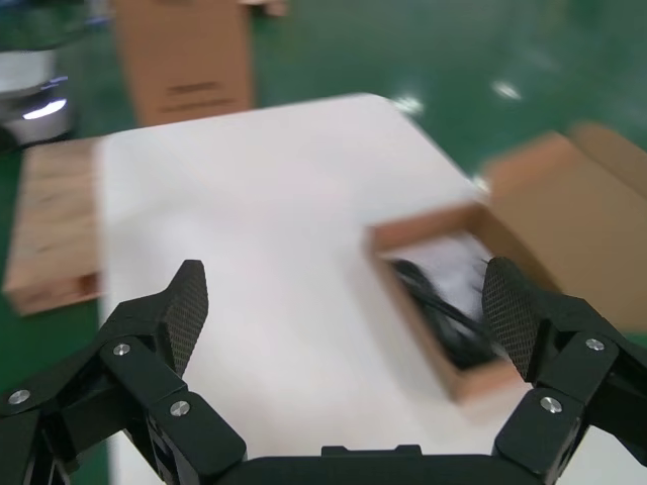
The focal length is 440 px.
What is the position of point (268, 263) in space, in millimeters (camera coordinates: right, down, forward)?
(-73, 28, 585)

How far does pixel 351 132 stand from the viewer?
2.563ft

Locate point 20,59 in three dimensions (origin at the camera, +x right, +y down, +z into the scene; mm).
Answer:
(-1045, -634, 1509)

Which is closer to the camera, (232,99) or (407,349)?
(407,349)

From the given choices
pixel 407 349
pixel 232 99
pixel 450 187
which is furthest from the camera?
pixel 232 99

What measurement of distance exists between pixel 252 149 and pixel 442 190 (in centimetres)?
32.6

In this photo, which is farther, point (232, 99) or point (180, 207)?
point (232, 99)

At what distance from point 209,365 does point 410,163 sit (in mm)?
445

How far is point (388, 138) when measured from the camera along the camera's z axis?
30.16 inches

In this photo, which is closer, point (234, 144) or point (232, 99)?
point (234, 144)

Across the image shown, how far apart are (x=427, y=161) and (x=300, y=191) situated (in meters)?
0.216

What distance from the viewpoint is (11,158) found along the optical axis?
1475mm

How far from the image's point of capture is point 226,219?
644mm

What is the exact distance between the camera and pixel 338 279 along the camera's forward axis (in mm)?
565

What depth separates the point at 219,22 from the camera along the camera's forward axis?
1.179 meters

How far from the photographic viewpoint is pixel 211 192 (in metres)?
0.688

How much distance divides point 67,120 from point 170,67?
63.4 centimetres

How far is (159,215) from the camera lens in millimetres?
657

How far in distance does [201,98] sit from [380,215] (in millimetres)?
890

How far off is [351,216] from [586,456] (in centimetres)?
39.2

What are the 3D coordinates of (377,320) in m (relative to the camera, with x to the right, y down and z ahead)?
(0.064, 0.093, 0.522)

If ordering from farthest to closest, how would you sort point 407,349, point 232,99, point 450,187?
point 232,99, point 450,187, point 407,349

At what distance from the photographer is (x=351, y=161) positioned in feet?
2.390
